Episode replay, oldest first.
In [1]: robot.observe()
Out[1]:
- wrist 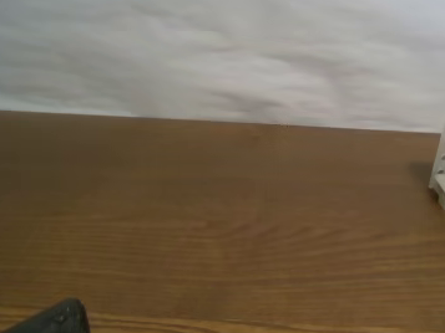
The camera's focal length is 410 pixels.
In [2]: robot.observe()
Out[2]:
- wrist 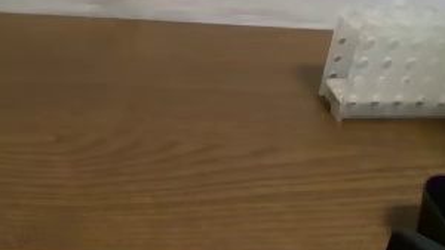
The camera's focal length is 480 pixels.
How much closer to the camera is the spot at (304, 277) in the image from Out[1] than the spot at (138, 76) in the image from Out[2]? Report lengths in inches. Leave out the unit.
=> 6
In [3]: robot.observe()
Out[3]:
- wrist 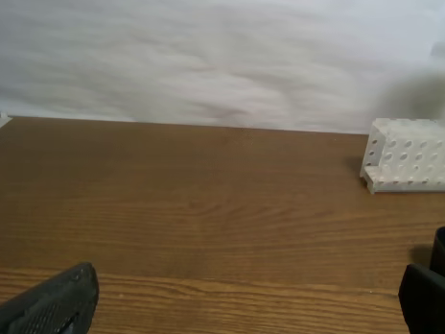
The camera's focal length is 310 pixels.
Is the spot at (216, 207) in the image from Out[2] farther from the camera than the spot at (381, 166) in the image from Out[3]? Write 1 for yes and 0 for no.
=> 0
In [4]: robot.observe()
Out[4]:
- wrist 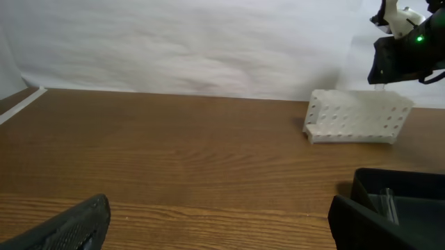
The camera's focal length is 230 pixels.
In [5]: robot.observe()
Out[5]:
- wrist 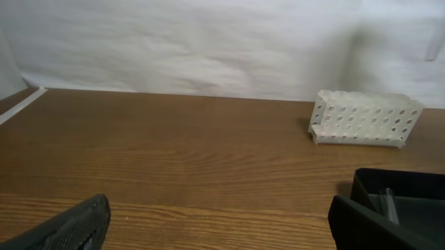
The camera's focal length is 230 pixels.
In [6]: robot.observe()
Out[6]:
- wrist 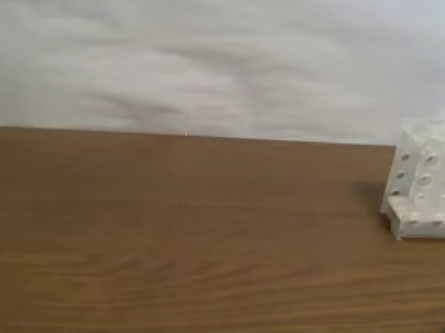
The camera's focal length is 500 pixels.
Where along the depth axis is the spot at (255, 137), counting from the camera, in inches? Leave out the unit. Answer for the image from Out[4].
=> 18
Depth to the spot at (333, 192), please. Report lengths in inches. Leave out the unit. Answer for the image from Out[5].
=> 14
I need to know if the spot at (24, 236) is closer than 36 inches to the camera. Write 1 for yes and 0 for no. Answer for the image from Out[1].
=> 1
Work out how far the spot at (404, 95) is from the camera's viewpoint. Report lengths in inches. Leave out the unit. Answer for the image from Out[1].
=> 23
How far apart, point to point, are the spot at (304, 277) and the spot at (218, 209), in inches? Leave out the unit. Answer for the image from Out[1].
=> 5
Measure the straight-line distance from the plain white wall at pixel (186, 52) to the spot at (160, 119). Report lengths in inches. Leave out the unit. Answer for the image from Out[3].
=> 6
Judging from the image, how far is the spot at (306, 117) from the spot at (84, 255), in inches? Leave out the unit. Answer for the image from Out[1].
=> 15
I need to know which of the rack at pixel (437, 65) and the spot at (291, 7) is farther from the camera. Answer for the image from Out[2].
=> spot at (291, 7)
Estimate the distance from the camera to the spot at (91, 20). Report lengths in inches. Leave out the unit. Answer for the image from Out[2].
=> 24
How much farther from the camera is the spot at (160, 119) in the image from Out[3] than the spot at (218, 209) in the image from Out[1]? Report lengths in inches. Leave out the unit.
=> 9
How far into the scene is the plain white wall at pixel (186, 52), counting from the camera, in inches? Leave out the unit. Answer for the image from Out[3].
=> 23
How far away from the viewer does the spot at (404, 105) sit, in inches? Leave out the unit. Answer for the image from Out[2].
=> 19
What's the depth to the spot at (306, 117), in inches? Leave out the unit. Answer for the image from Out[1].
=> 25
